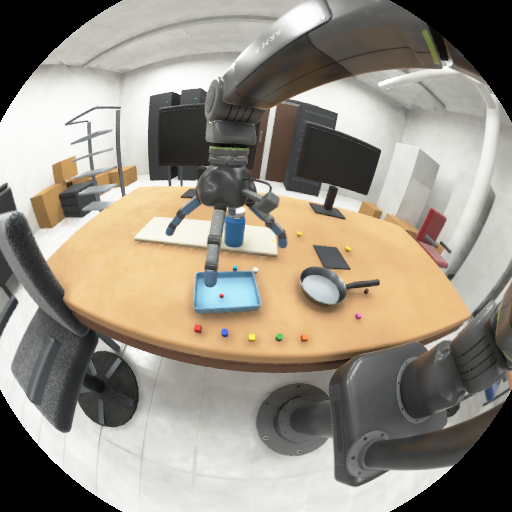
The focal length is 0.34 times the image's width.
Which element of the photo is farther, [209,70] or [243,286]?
[209,70]

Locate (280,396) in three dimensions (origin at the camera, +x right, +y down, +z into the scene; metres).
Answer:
(0.140, 0.802, 0.760)

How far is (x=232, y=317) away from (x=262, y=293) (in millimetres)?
110

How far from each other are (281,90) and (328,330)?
46.8 centimetres

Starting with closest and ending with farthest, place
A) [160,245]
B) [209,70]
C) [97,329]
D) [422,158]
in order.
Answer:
1. [97,329]
2. [160,245]
3. [422,158]
4. [209,70]

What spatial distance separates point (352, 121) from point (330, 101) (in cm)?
83.3

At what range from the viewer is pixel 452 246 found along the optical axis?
4.439ft

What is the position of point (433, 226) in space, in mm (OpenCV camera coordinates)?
(2357, -392, 1422)

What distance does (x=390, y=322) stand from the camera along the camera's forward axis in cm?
40.7

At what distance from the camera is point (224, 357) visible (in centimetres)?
33.6

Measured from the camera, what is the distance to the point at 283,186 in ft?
13.958

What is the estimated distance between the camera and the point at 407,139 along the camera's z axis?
9.769 ft

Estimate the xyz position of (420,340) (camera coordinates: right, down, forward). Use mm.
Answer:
(612, 314, 383)

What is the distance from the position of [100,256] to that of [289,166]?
4.136 m

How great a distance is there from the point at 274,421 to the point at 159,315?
0.839m

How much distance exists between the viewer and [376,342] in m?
0.354

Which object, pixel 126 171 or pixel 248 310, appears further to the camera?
pixel 126 171

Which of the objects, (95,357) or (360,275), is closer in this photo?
(360,275)

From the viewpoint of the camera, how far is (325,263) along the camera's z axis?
0.588m

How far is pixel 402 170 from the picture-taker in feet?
7.605

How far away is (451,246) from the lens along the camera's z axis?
1.372 m

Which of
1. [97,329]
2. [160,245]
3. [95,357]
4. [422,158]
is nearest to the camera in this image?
[97,329]

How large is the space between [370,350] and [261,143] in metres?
4.759
